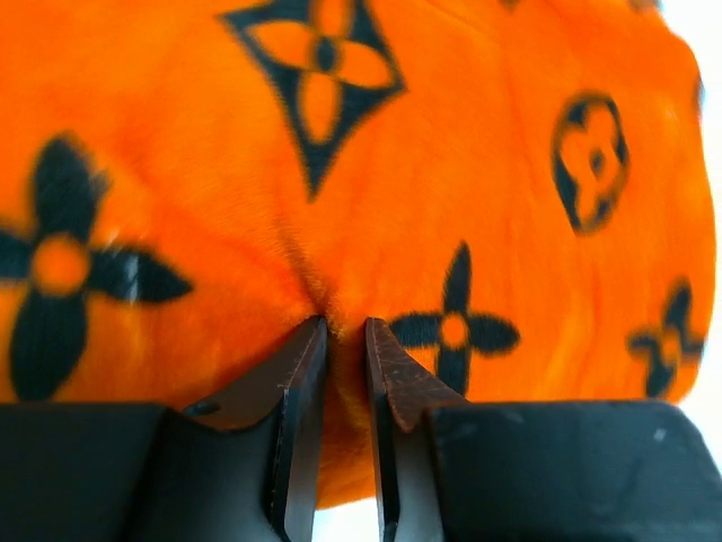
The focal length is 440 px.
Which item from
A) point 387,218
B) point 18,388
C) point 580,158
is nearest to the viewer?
point 18,388

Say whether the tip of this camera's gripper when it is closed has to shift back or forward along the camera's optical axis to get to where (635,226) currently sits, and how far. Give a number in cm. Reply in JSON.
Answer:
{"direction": "forward", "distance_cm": 3.6}

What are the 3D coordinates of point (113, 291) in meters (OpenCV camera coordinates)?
(-0.059, 0.003, 0.104)

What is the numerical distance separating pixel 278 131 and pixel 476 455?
0.354ft

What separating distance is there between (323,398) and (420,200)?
0.068 meters

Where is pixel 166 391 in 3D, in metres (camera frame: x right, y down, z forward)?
(-0.050, 0.029, 0.111)

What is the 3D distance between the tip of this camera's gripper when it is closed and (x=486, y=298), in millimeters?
49

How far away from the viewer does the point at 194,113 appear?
110mm

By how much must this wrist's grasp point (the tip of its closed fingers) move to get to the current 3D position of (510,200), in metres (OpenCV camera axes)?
(0.058, -0.044, 0.009)

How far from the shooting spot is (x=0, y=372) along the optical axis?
0.097 meters

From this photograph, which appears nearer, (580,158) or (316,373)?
(316,373)

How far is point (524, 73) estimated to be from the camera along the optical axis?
16.2 cm

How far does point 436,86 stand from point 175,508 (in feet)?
0.462

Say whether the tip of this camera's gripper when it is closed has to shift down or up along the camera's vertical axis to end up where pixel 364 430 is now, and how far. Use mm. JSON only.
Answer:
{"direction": "down", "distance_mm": 30}

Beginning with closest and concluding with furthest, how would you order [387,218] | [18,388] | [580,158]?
[18,388], [387,218], [580,158]

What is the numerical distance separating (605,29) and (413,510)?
0.665ft

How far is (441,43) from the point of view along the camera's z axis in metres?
0.145

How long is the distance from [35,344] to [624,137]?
0.706 feet

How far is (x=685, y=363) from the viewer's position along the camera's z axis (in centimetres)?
19.8

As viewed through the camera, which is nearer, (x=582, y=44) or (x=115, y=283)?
(x=115, y=283)

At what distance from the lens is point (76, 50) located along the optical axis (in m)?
0.099

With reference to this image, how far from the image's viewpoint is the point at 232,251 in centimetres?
11.5

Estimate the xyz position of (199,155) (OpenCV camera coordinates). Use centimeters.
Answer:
(-4.2, -3.1, 11.1)

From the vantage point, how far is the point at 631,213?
184 mm

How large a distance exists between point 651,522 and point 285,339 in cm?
10.2

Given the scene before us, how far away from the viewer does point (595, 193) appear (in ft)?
0.580

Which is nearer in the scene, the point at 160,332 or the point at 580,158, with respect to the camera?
the point at 160,332
